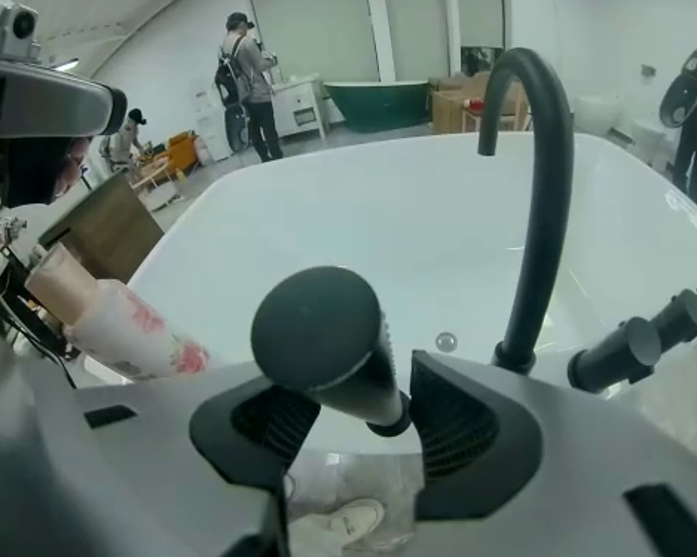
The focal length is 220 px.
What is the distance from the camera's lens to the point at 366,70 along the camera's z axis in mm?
2477

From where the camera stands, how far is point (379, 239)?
0.85 meters

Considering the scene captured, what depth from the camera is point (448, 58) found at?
6.971 ft

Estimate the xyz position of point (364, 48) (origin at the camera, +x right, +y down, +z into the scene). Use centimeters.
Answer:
(17.4, -326.3, 220.6)

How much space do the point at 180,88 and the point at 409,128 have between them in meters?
3.95

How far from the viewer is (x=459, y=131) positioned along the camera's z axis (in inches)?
63.08

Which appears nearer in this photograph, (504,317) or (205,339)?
(205,339)

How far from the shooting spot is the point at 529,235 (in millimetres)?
119

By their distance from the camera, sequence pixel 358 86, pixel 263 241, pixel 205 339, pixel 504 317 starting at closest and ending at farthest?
pixel 205 339
pixel 504 317
pixel 263 241
pixel 358 86

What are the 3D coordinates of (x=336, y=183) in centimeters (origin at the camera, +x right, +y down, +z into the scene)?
(-4.4, -32.5, 72.5)

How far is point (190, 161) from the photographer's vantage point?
3247 millimetres

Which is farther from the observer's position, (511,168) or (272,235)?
(272,235)

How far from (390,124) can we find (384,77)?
35.43 inches

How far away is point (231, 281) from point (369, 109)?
108.83 inches

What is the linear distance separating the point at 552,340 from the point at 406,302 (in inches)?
21.22

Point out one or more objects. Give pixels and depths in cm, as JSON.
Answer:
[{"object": "faucet", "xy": [546, 178], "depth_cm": 9.6}]

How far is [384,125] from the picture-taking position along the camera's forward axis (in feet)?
8.21

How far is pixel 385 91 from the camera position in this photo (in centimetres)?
211.1
